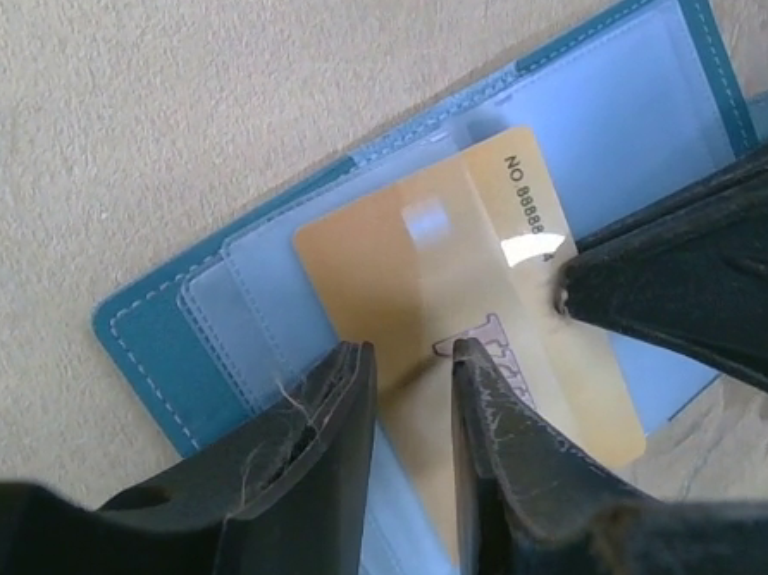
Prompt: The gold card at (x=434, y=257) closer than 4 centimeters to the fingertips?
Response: Yep

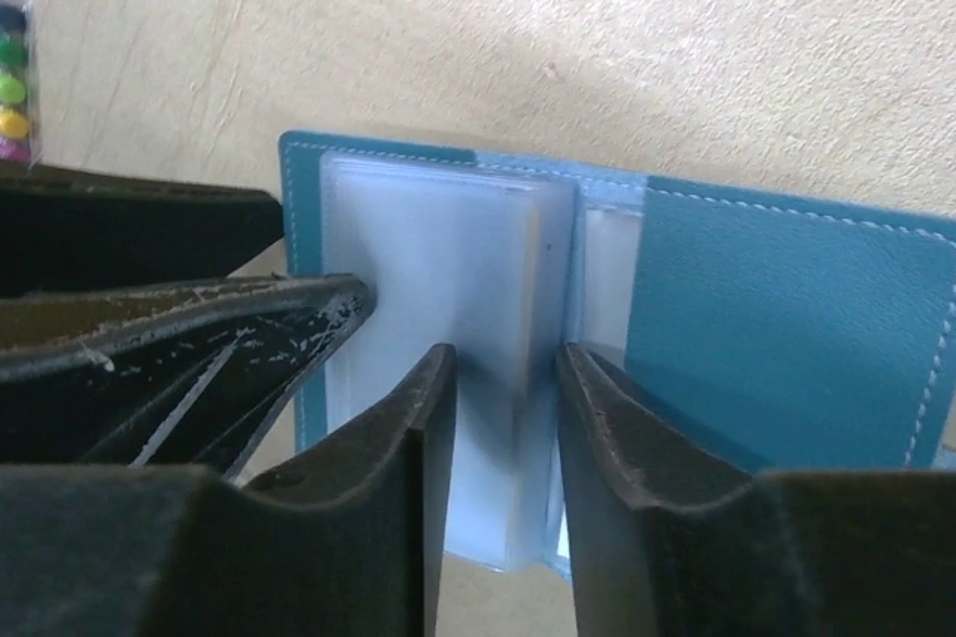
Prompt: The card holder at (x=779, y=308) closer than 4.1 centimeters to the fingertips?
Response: Nope

